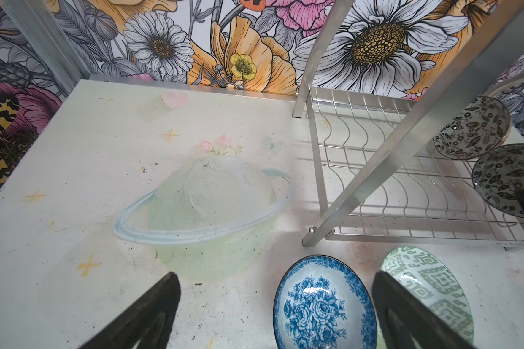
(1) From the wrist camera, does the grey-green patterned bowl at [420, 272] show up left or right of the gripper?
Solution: Right.
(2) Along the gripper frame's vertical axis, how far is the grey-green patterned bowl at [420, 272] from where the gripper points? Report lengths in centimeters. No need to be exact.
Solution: Down by 17 cm.
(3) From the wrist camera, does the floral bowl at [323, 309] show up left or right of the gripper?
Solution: Right.
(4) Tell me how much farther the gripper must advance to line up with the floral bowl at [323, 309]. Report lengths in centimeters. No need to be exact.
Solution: 10 cm.
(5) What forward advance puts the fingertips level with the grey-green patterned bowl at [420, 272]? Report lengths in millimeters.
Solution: 134 mm.
